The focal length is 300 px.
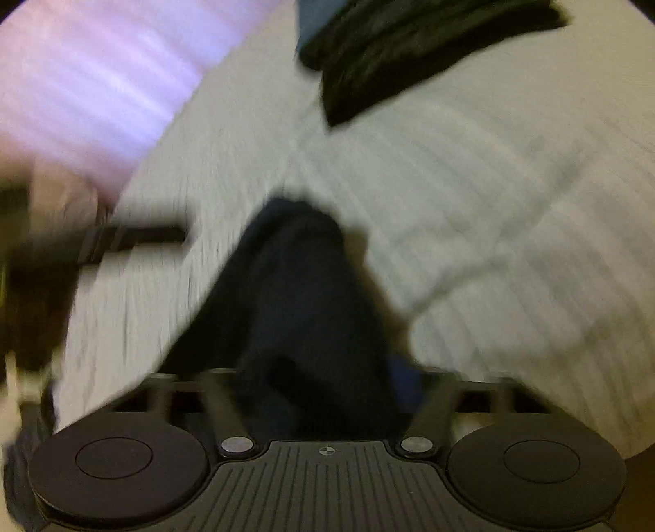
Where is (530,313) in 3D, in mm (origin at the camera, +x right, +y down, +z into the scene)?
(109, 20, 131)

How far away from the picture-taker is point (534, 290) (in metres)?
0.133

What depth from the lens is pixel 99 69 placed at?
3.534ft

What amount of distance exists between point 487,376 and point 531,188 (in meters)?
0.115

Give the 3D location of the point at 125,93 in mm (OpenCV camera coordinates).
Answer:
(-1162, -1071, 1274)

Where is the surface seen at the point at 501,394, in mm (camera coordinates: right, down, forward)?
(52, 35, 72)

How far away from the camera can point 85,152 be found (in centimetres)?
137.4

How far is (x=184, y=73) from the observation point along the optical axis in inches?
53.85

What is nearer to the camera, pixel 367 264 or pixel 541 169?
pixel 541 169

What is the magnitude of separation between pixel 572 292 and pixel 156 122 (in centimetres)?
204.1

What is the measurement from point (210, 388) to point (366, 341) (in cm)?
8.0

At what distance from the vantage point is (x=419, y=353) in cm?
15.8

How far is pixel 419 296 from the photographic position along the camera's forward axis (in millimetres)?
178

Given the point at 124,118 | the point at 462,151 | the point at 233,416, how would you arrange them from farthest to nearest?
the point at 124,118
the point at 462,151
the point at 233,416

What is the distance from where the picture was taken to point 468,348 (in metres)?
0.147

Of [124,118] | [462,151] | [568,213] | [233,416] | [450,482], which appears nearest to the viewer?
[450,482]

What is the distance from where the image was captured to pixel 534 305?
0.131 metres

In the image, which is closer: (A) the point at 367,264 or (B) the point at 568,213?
(B) the point at 568,213

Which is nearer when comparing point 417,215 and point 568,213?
point 568,213

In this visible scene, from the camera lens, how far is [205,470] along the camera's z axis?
0.049m

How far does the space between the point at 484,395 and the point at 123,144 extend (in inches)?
82.90

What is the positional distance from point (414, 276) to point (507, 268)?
5.9 centimetres

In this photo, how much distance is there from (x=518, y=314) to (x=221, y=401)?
5.70 inches
